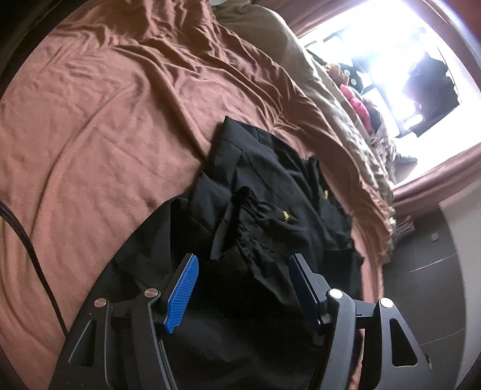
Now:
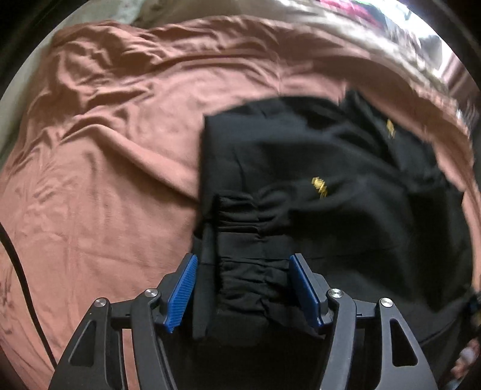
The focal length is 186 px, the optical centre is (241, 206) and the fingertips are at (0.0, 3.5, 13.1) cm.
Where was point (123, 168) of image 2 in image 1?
[162, 107]
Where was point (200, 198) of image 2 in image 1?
[209, 159]
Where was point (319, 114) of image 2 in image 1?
[289, 159]
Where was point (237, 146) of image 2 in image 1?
[243, 146]
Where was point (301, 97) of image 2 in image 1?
[282, 143]
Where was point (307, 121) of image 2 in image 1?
[278, 158]
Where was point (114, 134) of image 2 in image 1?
[167, 80]
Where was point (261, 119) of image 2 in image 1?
[257, 140]
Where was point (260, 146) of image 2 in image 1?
[253, 155]
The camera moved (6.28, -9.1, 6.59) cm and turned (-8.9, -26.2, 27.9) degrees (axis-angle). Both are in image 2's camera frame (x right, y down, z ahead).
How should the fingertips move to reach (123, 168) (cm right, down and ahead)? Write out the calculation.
Match in image 1: (162, 107)
Lens distortion: large, but it mostly cancels out here
Corrected for the turn = (162, 107) rotated by (8.9, 26.2, -27.9) degrees = (205, 112)
Disparity in x = 205 − 123 = 82 px
Pixels from centre = 205 − 241 = -36 px
Depth = (focal length × move right − pixels from centre × move ahead) ÷ disparity = (186 × 6.28 − (-36) × 6.59) ÷ 82 = (1168.08 − (-237.24)) ÷ 82 = 1405.32 ÷ 82 = 17.1 cm
Right of the camera ≈ -12.9 cm
Down from the camera ≈ -4.2 cm
From the fingertips = (right, down, depth) − fingertips = (-12.9, -4.2, 17.1) − (0.0, 3.5, 13.1) = (-12.9, -7.7, 4.0) cm
Would the fingertips close on that exact spot? no
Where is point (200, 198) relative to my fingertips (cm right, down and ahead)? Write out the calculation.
Match in image 1: (209, 159)
Lens distortion: small
Corrected for the turn = (209, 159) rotated by (8.9, 26.2, -27.9) degrees = (266, 128)
Disparity in y = 128 − 198 = -70 px
Pixels from centre = 128 − 206 = -78 px
Depth = (focal length × move down − pixels from centre × move ahead) ÷ disparity = (186 × (-9.1) − (-78) × 6.59) ÷ (-70) = (-1692.6 − (-514.02)) ÷ (-70) = -1178.58 ÷ (-70) = 16.8 cm
Right of the camera = (x − centre x) × depth ÷ focal length = (200 − 241) × 16.8 ÷ 186 = -3.7 cm
Down from the camera = (y − centre y) × depth ÷ focal length = (198 − 206) × 16.8 ÷ 186 = -0.7 cm
From the fingertips = (right, down, depth) − fingertips = (-3.7, -0.7, 16.8) − (0.0, 3.5, 13.1) = (-3.7, -4.2, 3.7) cm
Would the fingertips close on that exact spot? no
